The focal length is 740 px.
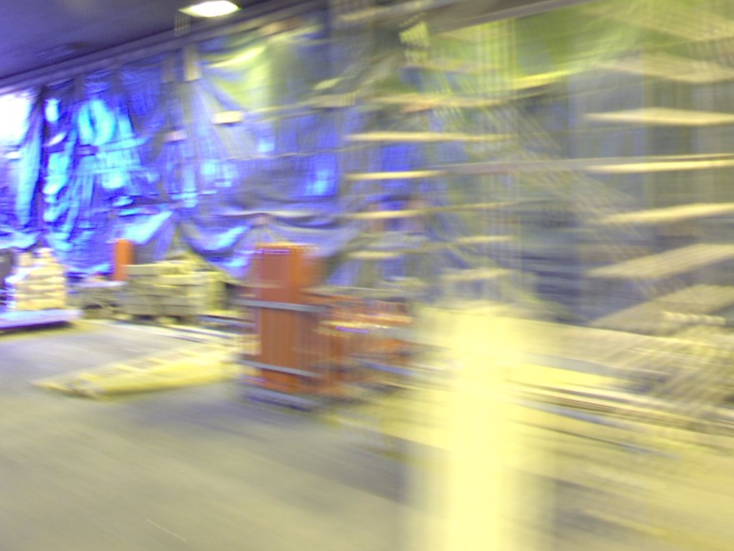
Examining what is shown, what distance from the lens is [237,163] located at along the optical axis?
36.1ft

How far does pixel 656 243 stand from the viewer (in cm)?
648

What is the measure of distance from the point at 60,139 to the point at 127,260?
3.80m

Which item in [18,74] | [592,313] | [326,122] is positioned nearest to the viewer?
[592,313]

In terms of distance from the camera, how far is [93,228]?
45.9 ft

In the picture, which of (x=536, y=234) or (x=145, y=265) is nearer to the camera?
(x=536, y=234)

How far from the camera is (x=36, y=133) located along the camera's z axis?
51.3ft

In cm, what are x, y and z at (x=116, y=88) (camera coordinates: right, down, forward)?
(-446, -326, 1341)

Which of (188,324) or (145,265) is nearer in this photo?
(188,324)

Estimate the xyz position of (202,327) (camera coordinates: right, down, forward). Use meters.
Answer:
(-2.23, 0.66, 10.47)

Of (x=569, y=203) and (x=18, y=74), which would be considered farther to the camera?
(x=18, y=74)

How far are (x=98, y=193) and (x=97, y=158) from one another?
63cm

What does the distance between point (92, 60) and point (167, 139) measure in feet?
8.95

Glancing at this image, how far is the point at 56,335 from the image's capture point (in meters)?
10.3

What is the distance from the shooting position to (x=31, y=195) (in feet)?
51.5

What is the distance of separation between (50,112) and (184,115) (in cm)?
466

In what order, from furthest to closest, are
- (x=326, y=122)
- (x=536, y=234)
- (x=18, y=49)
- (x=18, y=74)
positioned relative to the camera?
(x=18, y=74)
(x=18, y=49)
(x=326, y=122)
(x=536, y=234)

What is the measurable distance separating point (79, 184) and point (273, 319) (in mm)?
6735

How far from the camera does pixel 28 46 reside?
13184 millimetres

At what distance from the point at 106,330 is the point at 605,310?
6.91 meters

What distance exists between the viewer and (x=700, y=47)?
615 centimetres

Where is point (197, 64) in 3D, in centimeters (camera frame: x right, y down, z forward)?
(-267, -325, 1171)

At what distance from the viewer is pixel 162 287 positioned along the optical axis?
10.6 m
